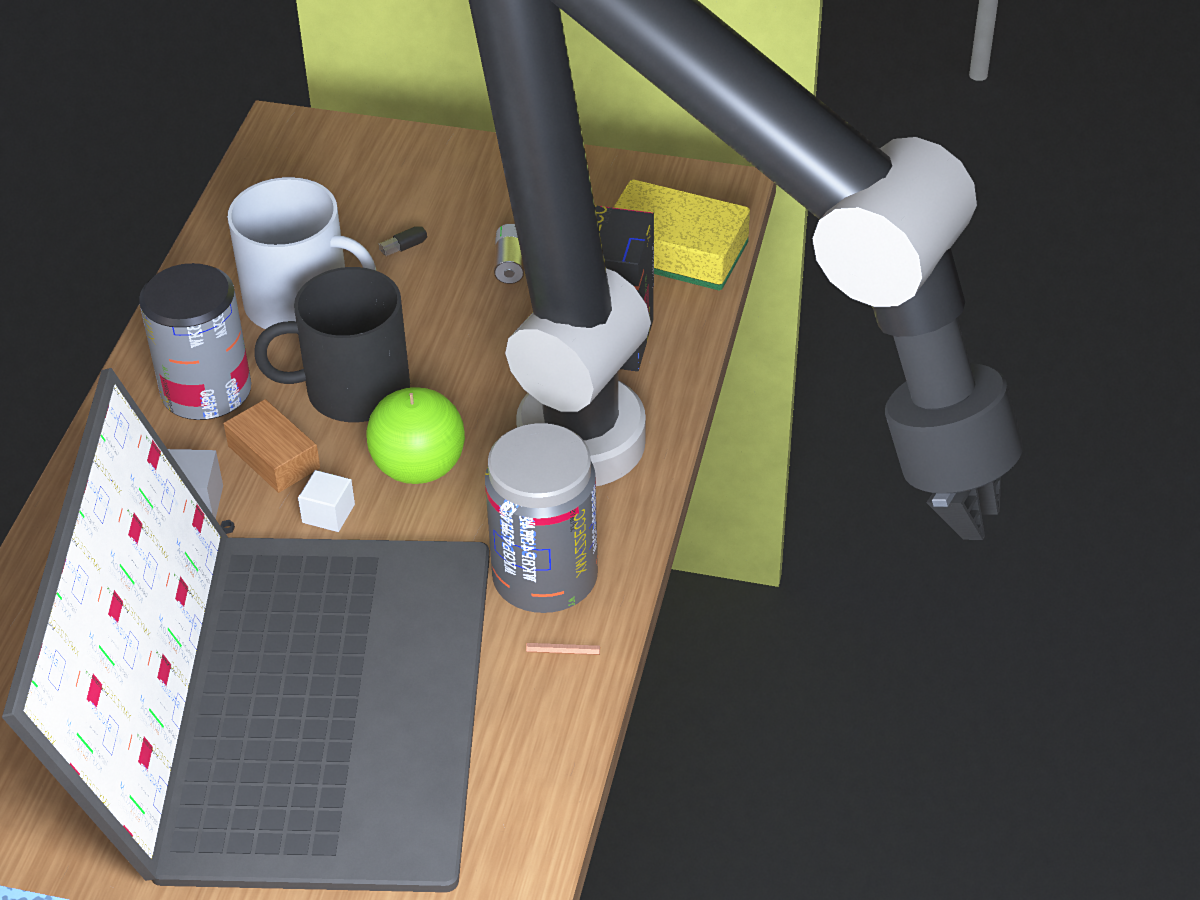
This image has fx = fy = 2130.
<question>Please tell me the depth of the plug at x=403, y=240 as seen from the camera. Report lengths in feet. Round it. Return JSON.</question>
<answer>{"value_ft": 6}</answer>
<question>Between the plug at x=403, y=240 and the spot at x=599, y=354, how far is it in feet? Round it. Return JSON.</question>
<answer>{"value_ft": 1}</answer>
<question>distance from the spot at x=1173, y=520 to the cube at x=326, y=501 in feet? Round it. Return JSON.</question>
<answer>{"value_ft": 5}</answer>
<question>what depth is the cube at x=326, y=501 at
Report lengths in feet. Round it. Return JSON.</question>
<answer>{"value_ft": 5}</answer>
